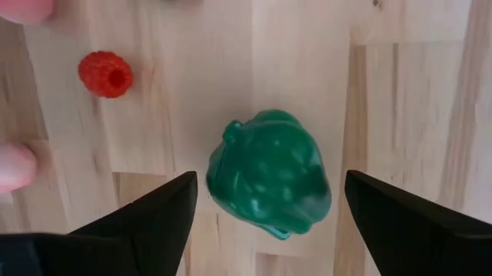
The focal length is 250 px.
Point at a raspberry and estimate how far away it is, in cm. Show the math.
Position in the image: (106, 74)
Edge pixels: (88, 90), (121, 57)
Size in pixels = √((121 - 88)² + (90 - 57)²) = 47 px
Real size ≈ 2.3 cm
Distance from the camera = focal length × real size / size in pixels = 250 × 2.3 / 47 = 12.2 cm
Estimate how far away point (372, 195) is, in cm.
8.5
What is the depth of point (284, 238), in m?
0.111
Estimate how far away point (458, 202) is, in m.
0.115
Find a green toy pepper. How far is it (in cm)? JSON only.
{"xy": [269, 180], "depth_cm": 8.7}
